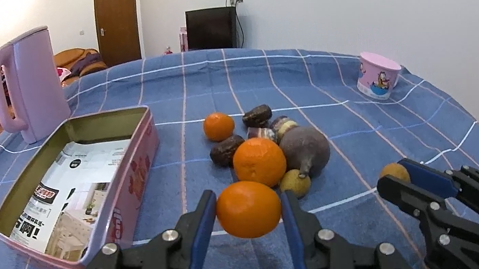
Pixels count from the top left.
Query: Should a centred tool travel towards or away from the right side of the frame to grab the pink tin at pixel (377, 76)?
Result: towards
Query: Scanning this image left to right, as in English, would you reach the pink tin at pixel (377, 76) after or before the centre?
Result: after
